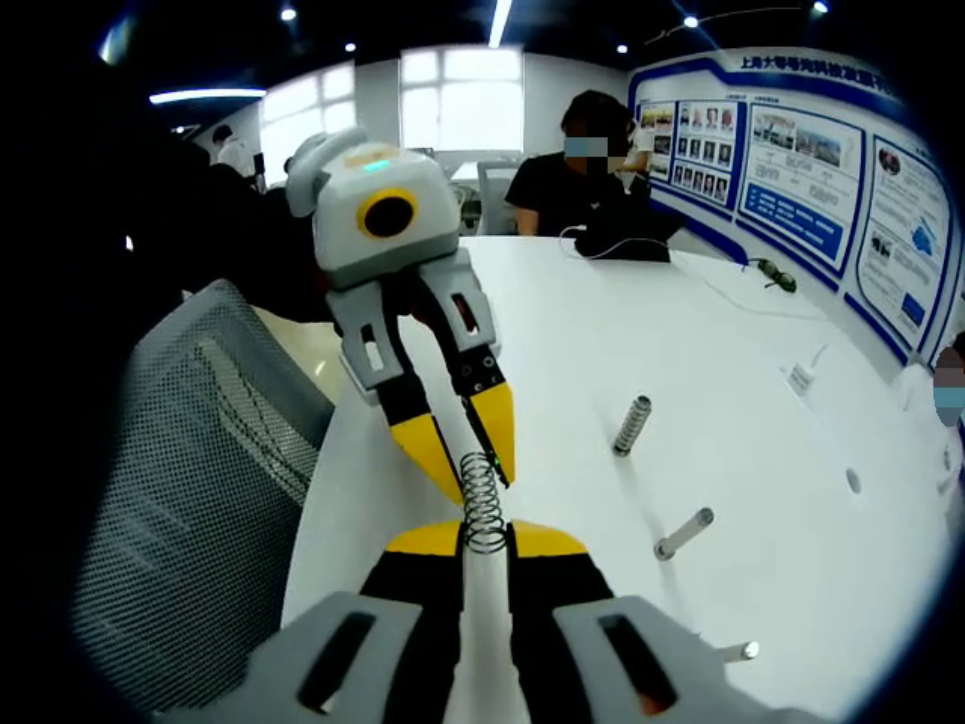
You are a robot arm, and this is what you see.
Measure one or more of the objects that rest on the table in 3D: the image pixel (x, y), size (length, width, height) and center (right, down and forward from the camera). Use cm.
1. metal rod: [668, 546]; [1.6, 1.1, 5.6]; [12.5, 11.0, 14.8] cm

